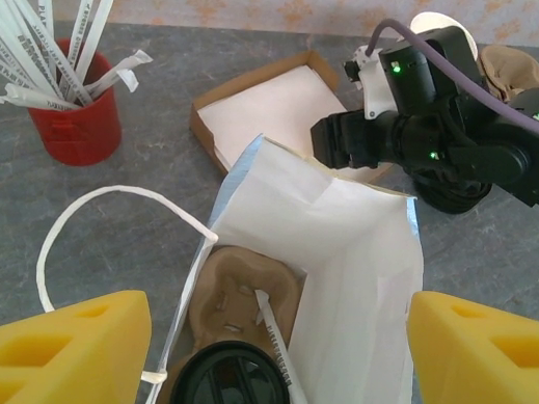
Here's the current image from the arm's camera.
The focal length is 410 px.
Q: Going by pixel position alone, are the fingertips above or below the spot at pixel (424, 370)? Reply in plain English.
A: The fingertips appear above the spot at pixel (424, 370) in the camera image.
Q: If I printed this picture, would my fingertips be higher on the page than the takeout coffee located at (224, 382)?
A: Yes.
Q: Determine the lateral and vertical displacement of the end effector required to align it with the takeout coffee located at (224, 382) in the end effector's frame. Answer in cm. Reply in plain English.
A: The horizontal and vertical correction to target the takeout coffee located at (224, 382) is 3.8 cm to the left and 20.1 cm down.
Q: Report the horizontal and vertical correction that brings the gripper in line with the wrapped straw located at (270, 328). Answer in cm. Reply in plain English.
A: In the plane at right angles to the fingers, the tool must move to align with the wrapped straw located at (270, 328) by 0.8 cm to the left and 27.9 cm down.
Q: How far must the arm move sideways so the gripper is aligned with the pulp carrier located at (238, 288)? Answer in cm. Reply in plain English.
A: The sideways correction needed to align the end effector with the pulp carrier located at (238, 288) is 4.5 cm to the left.
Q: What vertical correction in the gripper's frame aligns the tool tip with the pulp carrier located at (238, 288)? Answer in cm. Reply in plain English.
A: For the arm to point straight at the pulp carrier located at (238, 288), its up/down shift in the gripper's own frame is 26.0 cm down.
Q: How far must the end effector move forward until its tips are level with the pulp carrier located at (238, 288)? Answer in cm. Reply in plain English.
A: Along the tool axis, the pulp carrier located at (238, 288) sits beyond the tool tip by 28.2 cm.
